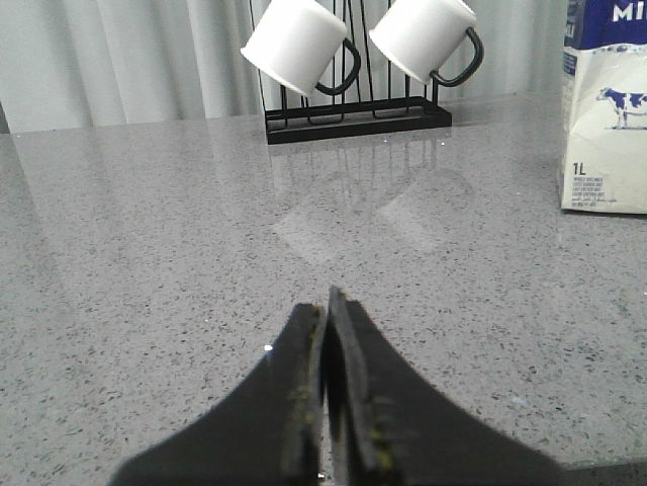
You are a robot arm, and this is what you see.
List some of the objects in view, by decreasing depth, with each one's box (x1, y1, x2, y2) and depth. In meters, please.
1. black metal mug rack: [260, 0, 452, 145]; 0.702 m
2. white mug: [369, 0, 483, 86]; 0.530 m
3. white mug: [241, 0, 360, 97]; 0.509 m
4. milk carton: [560, 0, 647, 213]; 0.330 m

